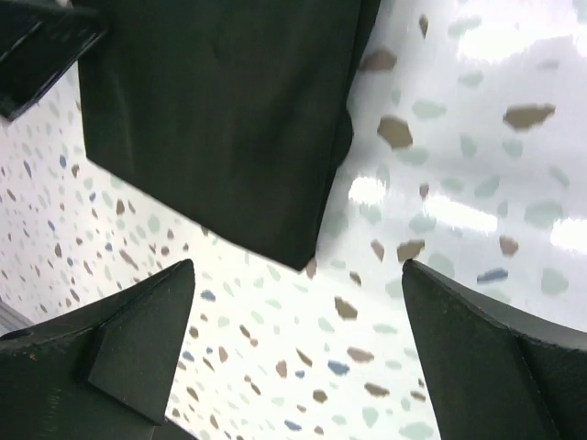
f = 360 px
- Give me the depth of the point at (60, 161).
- Approximately 0.389 m.
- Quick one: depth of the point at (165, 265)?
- Approximately 0.353 m.
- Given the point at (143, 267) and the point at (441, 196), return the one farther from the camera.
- The point at (143, 267).
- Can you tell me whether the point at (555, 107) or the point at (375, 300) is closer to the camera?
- The point at (555, 107).
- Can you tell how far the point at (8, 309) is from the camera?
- Approximately 0.669 m.
